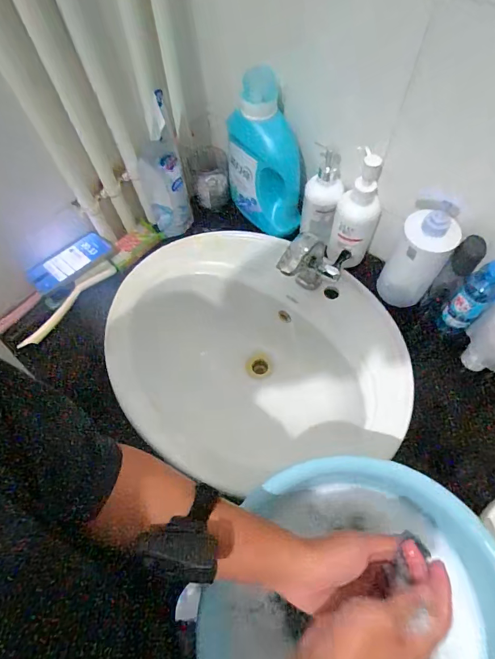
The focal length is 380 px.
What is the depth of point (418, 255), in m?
0.58
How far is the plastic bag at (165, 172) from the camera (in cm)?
69.0
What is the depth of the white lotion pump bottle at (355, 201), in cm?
63.7
